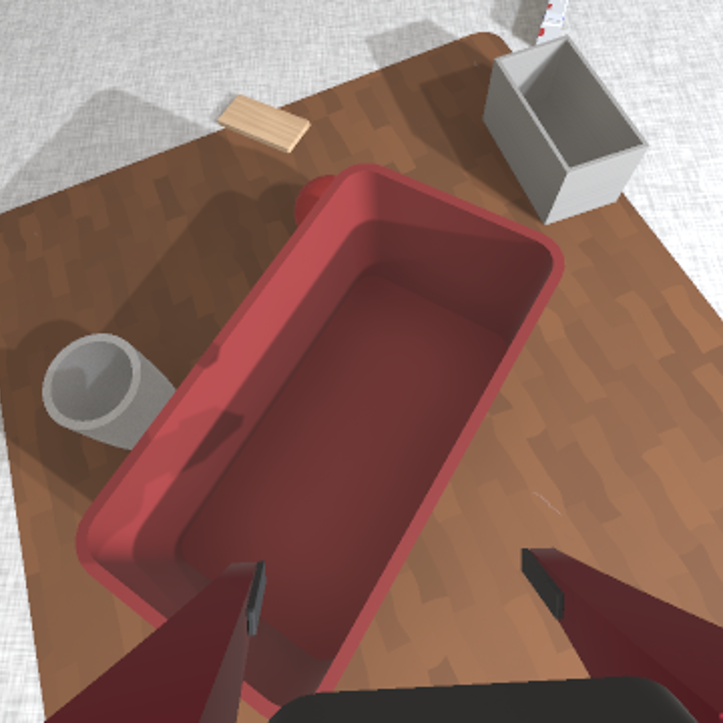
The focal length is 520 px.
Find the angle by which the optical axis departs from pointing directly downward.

About 22°.

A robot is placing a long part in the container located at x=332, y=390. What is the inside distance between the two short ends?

About 19 cm.

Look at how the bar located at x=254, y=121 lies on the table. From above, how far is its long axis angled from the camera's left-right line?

About 30°.

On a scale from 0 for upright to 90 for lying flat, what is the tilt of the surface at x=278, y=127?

About 90°.

